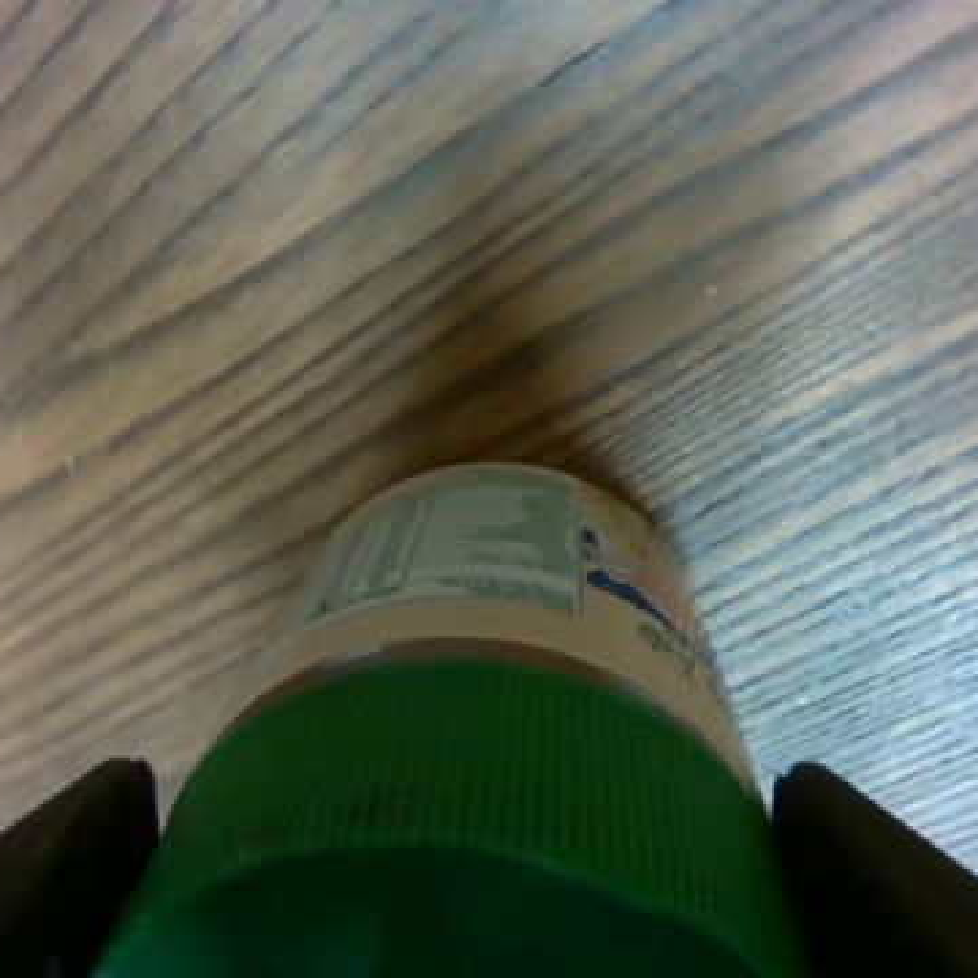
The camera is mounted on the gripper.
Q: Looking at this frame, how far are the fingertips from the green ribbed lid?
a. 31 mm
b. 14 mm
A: a
